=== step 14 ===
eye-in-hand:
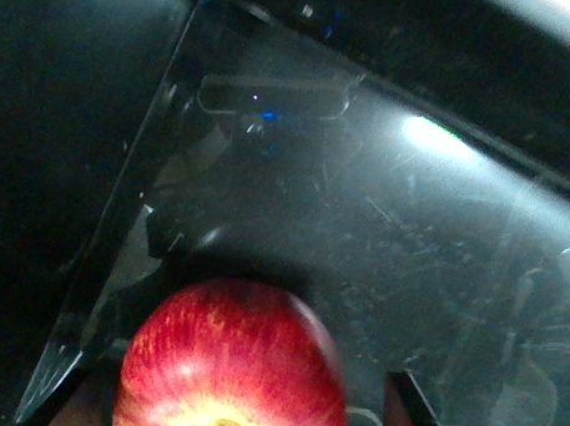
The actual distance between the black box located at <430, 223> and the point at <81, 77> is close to 13.1cm.
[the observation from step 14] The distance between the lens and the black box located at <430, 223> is 18.5cm.
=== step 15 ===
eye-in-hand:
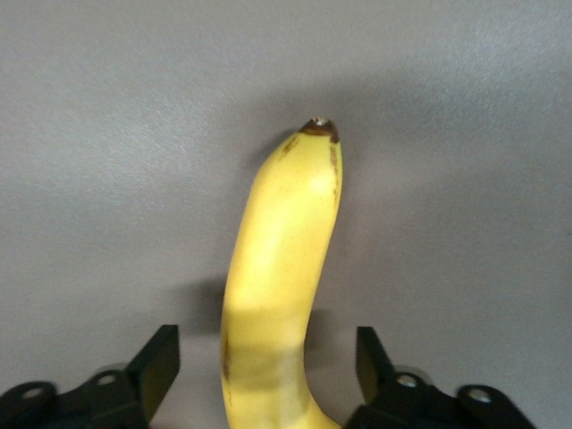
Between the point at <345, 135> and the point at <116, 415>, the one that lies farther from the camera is the point at <345, 135>.
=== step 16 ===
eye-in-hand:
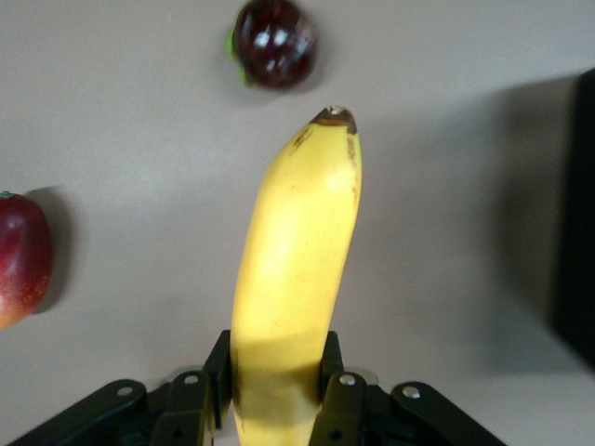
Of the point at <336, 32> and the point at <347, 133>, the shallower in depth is the point at <347, 133>.
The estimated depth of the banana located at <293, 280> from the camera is 11.9cm.
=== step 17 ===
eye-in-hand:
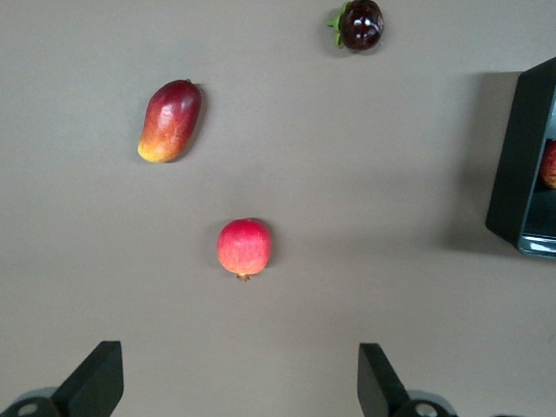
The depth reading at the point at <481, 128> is 56.7cm.
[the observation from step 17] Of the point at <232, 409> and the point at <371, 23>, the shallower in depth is the point at <371, 23>.
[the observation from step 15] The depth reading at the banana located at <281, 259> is 12.8cm.
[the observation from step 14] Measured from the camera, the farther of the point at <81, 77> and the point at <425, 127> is the point at <425, 127>.
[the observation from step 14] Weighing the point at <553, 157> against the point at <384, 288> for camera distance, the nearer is the point at <553, 157>.
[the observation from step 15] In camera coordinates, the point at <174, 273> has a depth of 17.0cm.
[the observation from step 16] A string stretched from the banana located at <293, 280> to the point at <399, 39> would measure 23.7cm.
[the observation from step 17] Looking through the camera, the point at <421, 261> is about 60.0cm away.
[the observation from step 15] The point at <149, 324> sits 17.6cm from the camera.
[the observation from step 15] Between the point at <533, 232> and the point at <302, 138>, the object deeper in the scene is the point at <533, 232>.
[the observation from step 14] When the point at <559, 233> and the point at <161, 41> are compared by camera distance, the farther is the point at <559, 233>.
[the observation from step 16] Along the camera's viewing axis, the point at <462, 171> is 29.4cm out.
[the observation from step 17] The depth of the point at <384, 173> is 58.1cm.
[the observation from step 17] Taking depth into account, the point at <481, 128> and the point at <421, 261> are 20.5cm apart.
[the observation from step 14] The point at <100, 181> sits 16.6cm from the camera.
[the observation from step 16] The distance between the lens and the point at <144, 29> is 28.0cm.
